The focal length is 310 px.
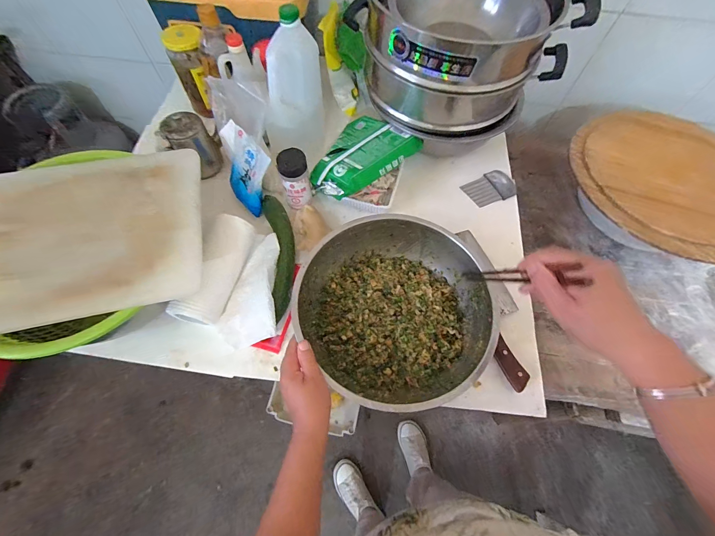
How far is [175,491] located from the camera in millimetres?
1186

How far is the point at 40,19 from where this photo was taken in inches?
40.86

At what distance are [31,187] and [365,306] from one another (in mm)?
589

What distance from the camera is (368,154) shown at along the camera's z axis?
0.62 m

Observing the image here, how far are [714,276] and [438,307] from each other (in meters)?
0.76

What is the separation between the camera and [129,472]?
117.9 centimetres

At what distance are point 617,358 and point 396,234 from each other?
14.89 inches

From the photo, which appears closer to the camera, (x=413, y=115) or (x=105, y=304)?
(x=105, y=304)

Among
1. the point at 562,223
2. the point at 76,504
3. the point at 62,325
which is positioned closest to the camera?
the point at 62,325

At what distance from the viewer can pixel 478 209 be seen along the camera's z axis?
2.253 ft

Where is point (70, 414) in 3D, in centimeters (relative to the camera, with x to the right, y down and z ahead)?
(-120.6, 61.6, 130.9)

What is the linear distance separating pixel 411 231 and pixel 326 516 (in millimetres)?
1171

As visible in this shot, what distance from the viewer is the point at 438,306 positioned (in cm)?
53.2

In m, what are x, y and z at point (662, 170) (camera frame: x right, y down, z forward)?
(0.676, -0.216, 0.692)

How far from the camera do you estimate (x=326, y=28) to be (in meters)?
0.65

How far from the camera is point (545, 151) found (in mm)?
929

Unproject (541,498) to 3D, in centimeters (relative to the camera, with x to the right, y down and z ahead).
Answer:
(67.4, 84.4, 114.6)

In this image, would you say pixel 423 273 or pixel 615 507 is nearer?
pixel 423 273

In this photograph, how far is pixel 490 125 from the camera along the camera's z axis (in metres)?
0.72

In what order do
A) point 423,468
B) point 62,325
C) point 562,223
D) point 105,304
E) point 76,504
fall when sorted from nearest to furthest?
point 105,304 → point 62,325 → point 562,223 → point 423,468 → point 76,504

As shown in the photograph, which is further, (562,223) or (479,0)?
(562,223)

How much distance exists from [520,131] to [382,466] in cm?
126.9

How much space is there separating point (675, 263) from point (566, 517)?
3.195 feet
